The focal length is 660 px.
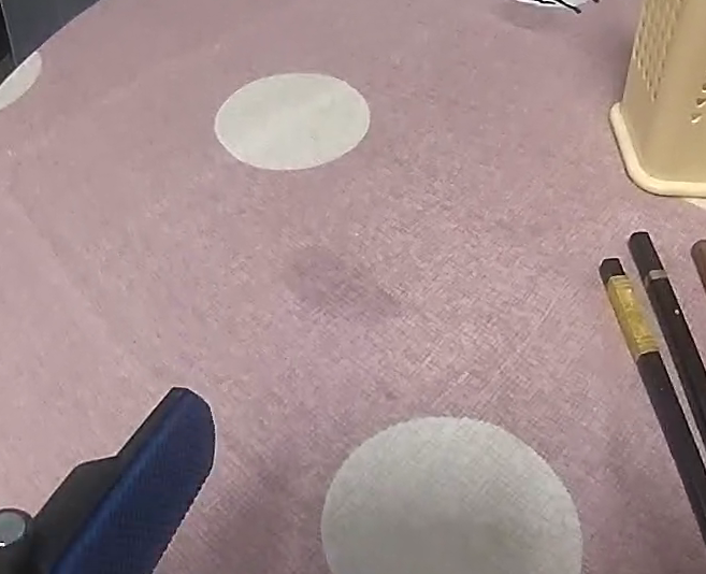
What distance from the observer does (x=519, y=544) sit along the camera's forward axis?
0.162 meters

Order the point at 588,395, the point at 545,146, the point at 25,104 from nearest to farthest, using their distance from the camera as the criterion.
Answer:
the point at 588,395
the point at 545,146
the point at 25,104

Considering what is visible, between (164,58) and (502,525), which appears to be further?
(164,58)

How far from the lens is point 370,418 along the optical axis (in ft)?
0.621

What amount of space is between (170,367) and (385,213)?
97 mm

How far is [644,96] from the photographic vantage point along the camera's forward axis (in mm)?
238

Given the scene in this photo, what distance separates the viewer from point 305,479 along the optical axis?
178 millimetres

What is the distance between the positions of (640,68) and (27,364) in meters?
0.259

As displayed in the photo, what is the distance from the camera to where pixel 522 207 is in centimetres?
24.3

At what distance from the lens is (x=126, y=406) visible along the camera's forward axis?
0.193m

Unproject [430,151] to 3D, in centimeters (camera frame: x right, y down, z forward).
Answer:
(3.1, -5.6, 26.5)

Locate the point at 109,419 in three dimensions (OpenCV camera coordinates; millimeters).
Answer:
(-75, 41, 190)

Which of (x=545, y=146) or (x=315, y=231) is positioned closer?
(x=315, y=231)

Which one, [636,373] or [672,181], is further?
[672,181]

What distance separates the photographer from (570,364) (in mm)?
196

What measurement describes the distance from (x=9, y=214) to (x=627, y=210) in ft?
0.823

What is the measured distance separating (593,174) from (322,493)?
6.61 inches

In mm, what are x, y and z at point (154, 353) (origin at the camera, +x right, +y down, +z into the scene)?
(-64, 22, 206)

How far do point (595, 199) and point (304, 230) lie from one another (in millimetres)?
113

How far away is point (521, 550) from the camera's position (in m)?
0.160

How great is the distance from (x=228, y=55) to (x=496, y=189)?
161mm

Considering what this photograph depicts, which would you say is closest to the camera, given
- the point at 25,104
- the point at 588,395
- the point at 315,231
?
the point at 588,395

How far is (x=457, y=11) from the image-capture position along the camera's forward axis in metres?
0.347
